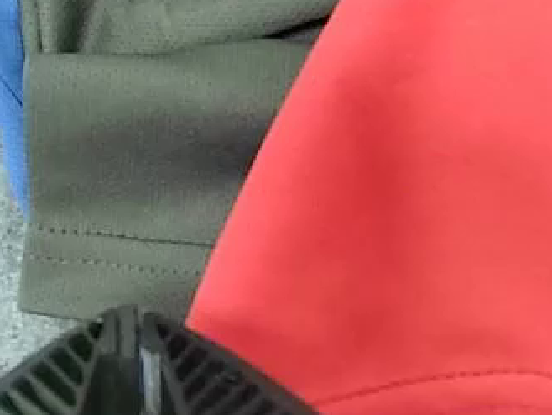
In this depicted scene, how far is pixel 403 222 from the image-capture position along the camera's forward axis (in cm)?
13.2

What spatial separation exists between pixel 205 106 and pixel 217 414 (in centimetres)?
6.5

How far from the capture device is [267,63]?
150 mm

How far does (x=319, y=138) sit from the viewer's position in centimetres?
12.4

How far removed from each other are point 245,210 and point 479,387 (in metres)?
0.049

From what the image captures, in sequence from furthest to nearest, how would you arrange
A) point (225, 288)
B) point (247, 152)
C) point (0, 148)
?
point (0, 148) > point (247, 152) > point (225, 288)

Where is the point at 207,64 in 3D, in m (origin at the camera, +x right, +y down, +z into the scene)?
(-0.014, -0.028, 0.149)

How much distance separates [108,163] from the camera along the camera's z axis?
0.150 m

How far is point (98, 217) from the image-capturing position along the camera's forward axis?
157 mm

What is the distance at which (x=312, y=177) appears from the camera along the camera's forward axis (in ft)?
0.413

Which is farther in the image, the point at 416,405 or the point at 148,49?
the point at 148,49

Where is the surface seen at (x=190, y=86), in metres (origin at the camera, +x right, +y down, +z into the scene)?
(-0.017, -0.023, 0.146)

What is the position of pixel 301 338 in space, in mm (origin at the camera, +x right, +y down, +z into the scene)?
(4, 23, 132)

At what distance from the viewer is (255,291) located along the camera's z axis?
12.9 cm

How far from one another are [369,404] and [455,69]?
0.191ft

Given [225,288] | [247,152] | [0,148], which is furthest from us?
[0,148]

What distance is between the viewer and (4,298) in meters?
0.162

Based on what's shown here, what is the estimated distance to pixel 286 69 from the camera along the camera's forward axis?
0.490ft

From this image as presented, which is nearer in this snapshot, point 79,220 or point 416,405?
point 416,405

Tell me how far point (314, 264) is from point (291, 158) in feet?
0.061

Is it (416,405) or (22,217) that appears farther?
(22,217)

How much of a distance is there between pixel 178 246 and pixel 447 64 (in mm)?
66
